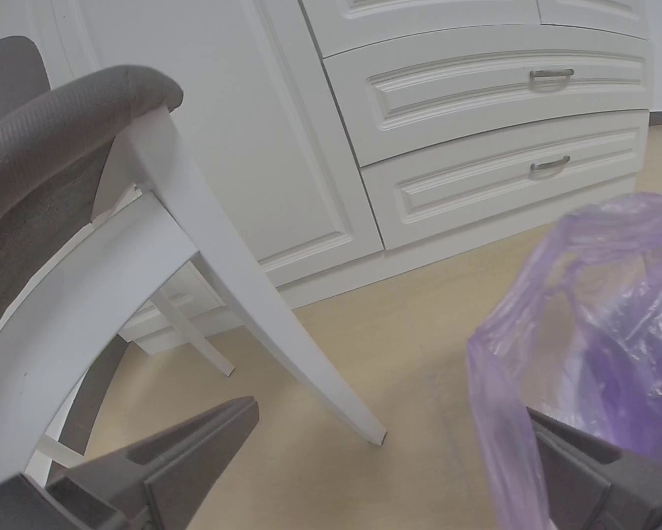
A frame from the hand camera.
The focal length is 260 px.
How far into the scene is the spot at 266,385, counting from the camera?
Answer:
Approx. 47.9 centimetres.
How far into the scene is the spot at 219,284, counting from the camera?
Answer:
Approx. 14.2 centimetres.
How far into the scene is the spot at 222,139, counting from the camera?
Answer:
Approx. 38.9 centimetres.
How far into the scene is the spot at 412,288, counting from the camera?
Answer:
Approx. 52.9 centimetres.
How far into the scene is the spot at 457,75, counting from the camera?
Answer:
Approx. 32.6 centimetres.
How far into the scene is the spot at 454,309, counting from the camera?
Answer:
Approx. 44.0 centimetres.
